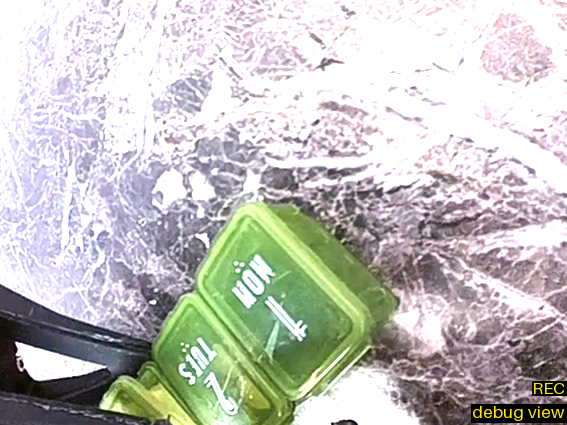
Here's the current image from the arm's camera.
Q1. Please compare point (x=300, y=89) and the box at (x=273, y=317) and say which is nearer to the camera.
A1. the box at (x=273, y=317)

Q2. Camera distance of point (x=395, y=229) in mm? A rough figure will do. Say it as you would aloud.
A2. one hundred five millimetres

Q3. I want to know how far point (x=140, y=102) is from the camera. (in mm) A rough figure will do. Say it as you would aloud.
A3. one hundred fifty-five millimetres

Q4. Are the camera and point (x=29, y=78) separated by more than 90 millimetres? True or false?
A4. true

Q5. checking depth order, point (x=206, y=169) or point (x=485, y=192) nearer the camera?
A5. point (x=485, y=192)

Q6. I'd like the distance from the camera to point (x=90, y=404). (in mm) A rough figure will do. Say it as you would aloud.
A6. one hundred forty millimetres

